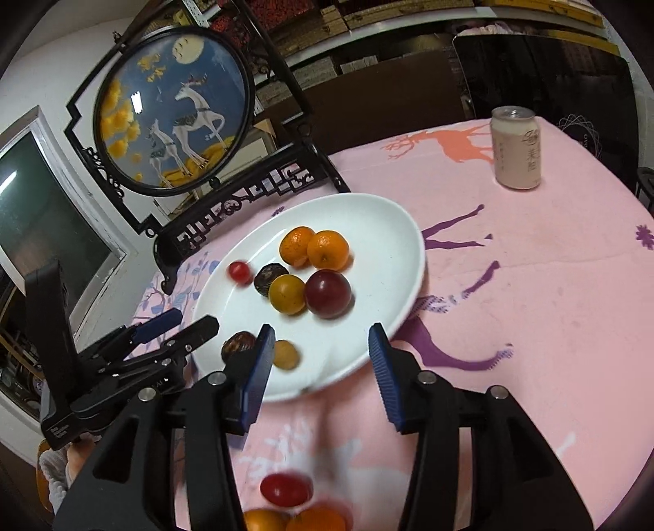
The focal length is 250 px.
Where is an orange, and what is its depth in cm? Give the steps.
Location: (294, 244)
Endpoints: (289, 264), (300, 226)
Size in pixels = sqrt((300 - 289)^2 + (264 - 226)^2) = 40 px
True size ≈ 4.2 cm
Depth = focal length * true size / size in pixels = 250 * 4.2 / 40 = 26.2 cm
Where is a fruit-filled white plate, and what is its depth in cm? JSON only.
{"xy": [384, 273], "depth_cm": 22.3}
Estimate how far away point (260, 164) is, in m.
0.386
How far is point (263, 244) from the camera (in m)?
0.335
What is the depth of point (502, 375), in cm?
12.4
